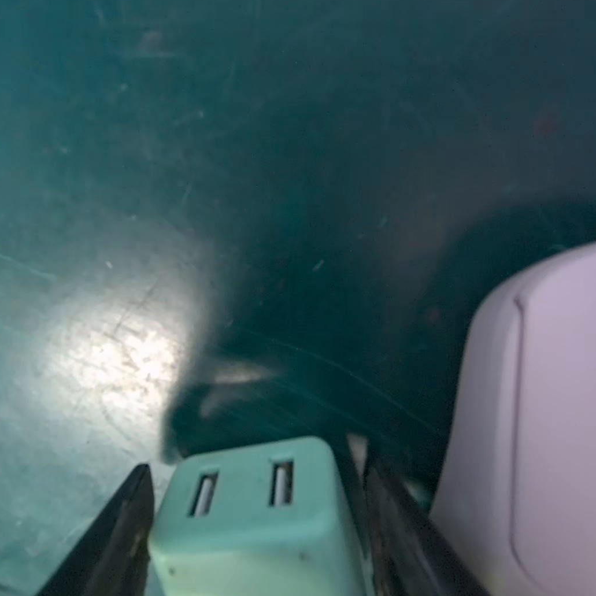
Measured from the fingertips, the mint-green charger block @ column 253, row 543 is 25 millimetres away.
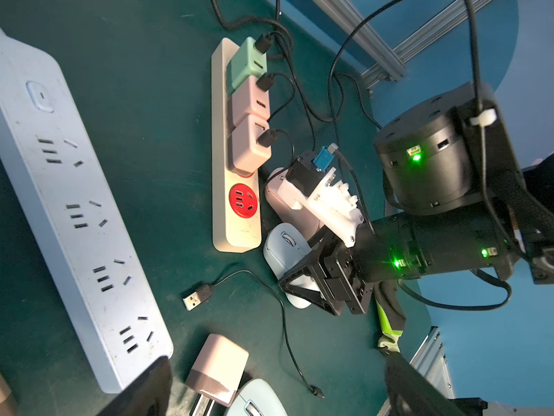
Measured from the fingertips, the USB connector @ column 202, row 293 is 147 millimetres away.
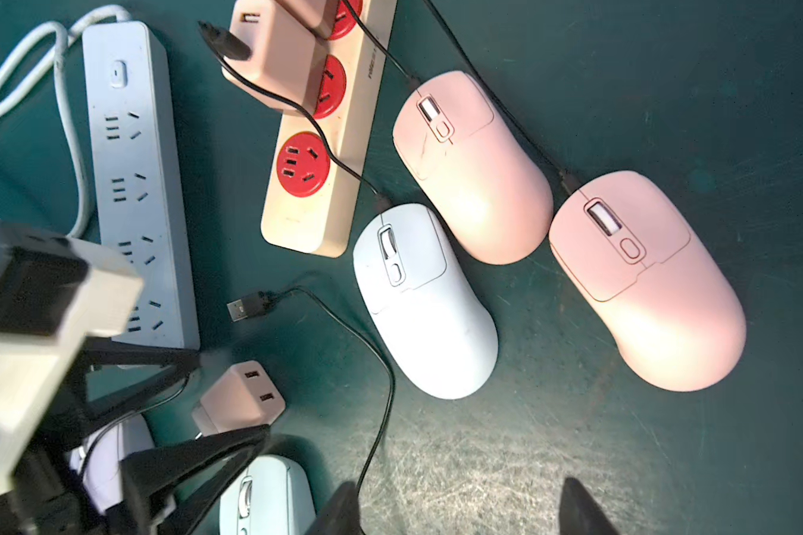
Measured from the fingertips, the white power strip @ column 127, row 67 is 360 millimetres away.
